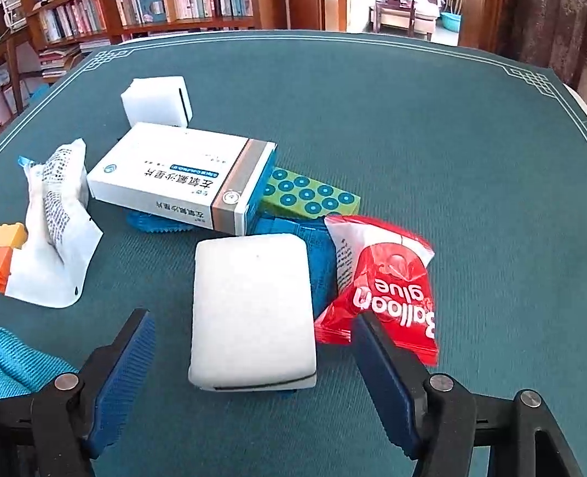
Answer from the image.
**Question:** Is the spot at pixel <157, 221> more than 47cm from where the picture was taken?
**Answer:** No

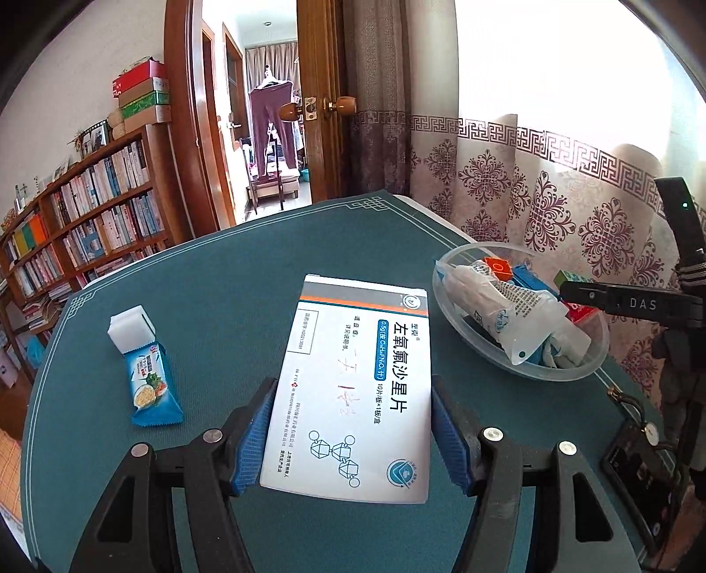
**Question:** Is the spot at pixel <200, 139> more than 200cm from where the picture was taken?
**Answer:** No

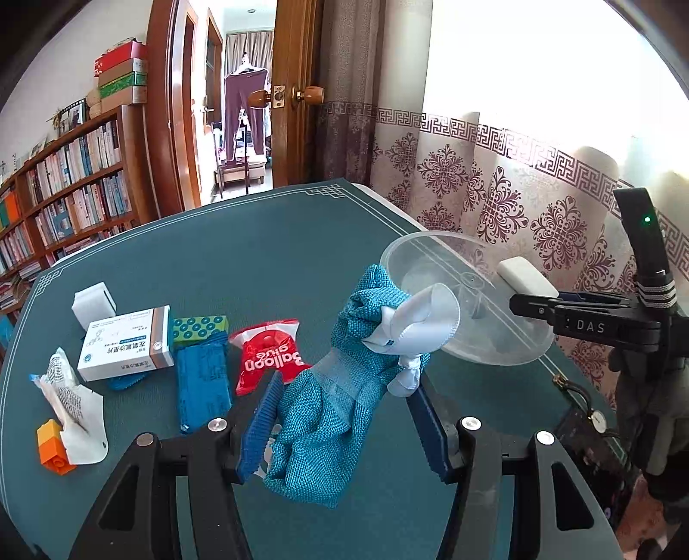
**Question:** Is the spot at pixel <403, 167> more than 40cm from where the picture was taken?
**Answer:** Yes

